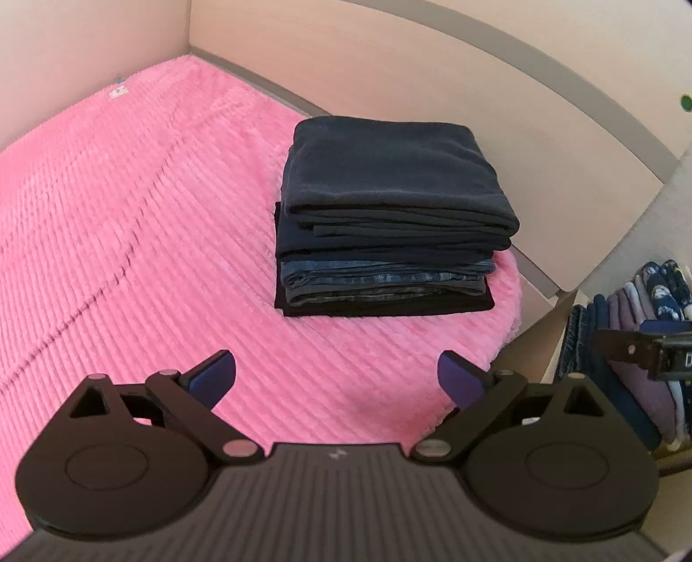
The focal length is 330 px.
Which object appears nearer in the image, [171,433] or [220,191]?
[171,433]

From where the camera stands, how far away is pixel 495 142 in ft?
1.645

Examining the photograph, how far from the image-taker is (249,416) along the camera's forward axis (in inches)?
15.19

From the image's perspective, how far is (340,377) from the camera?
0.441 meters

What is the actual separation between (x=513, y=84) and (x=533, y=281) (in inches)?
15.10

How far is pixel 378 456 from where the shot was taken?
0.059m

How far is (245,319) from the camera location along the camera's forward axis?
43.6 centimetres

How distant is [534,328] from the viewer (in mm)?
627

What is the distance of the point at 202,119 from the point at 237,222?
0.345 m

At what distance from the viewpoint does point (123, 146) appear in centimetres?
55.9

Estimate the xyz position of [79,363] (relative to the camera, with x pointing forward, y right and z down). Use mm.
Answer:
(324, -356, 114)

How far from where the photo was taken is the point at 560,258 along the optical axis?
0.525 meters

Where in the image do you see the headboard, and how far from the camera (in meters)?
(476, 81), 0.455 meters

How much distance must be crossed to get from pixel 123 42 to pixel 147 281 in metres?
1.100

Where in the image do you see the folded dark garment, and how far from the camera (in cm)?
(392,170), 40.0 cm

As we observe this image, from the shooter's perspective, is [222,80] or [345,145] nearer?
[345,145]

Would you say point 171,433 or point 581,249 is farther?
point 581,249

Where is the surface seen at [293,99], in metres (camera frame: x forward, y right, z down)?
(0.735, -0.132, -0.459)

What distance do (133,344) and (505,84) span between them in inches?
26.54
